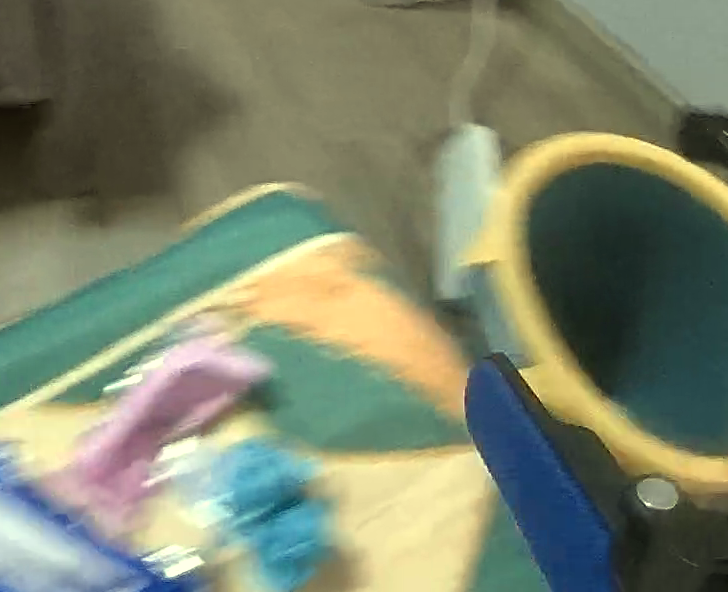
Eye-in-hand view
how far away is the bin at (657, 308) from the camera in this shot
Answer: 491 mm
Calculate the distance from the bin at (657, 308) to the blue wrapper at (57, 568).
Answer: 475 mm
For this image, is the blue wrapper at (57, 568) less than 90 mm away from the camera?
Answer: No
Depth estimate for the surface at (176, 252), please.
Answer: 354 mm
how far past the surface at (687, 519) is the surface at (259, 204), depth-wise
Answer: 318 mm
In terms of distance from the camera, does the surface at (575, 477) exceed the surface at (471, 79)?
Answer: No
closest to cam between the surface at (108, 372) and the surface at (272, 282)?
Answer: The surface at (108, 372)
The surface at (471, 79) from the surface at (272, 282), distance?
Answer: 666 mm
